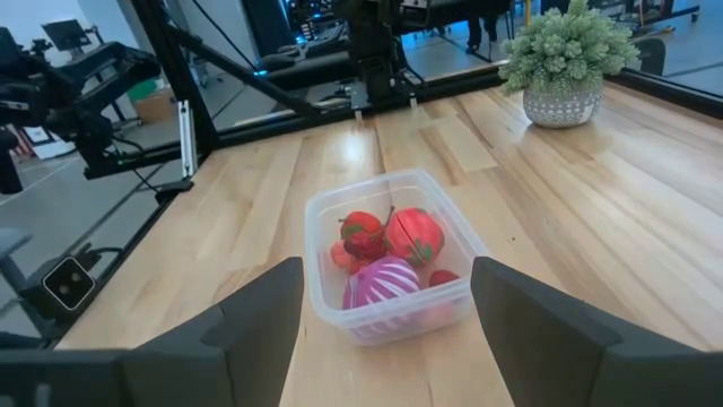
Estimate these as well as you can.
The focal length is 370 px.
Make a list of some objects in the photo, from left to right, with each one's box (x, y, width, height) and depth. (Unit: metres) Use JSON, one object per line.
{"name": "computer monitor", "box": [42, 19, 48, 32], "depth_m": 3.914}
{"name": "clear plastic container", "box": [305, 170, 183, 175], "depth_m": 0.223}
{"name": "purple striped toy onion", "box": [342, 256, 78, 82], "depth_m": 0.244}
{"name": "red toy strawberry", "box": [343, 232, 43, 28], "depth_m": 0.304}
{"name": "red toy tomato", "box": [385, 208, 59, 60], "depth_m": 0.288}
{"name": "red toy strawberry", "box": [429, 270, 31, 17], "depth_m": 0.273}
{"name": "potted green plant", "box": [499, 0, 140, 128], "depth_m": 0.420}

